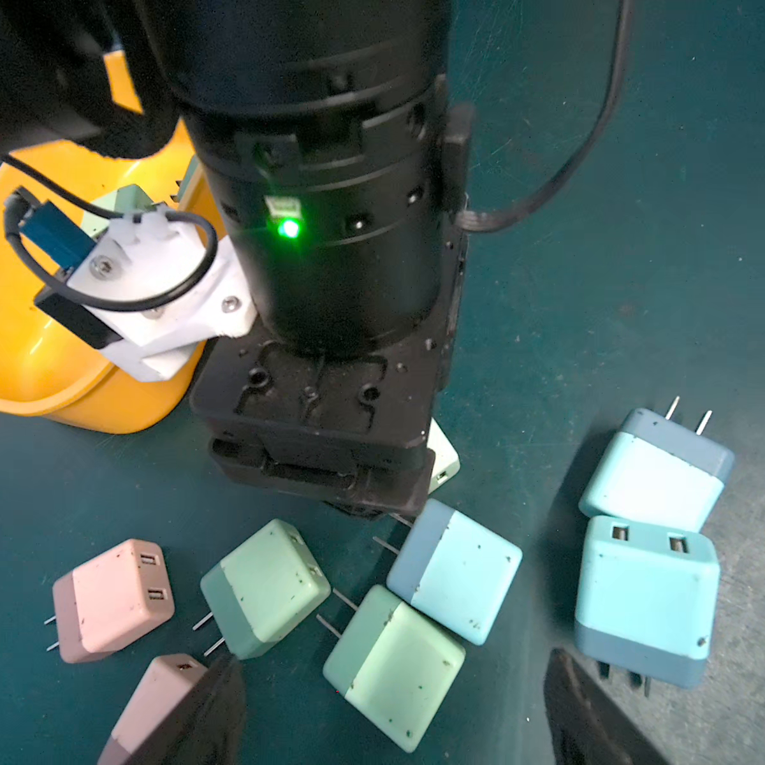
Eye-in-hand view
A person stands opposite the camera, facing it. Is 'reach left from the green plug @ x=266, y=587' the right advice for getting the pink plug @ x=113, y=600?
No.
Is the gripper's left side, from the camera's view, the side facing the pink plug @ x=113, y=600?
Yes.
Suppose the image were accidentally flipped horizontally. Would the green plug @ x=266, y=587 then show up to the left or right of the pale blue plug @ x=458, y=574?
Right.
